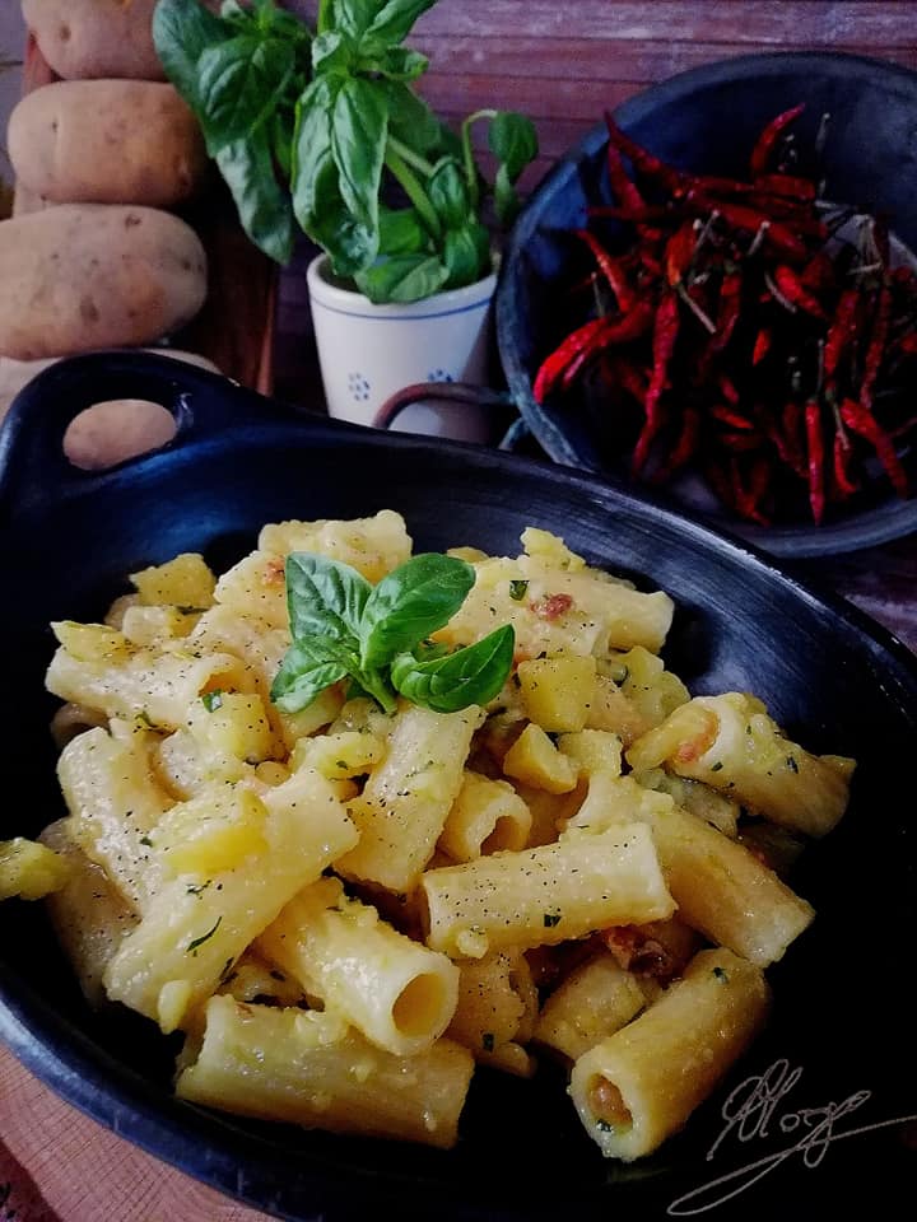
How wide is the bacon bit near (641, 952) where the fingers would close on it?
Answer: Somewhere near 0.8 cm.
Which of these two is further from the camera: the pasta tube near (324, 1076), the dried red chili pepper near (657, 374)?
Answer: I'd go with the dried red chili pepper.
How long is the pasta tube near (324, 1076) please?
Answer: That's around 5.3 cm.
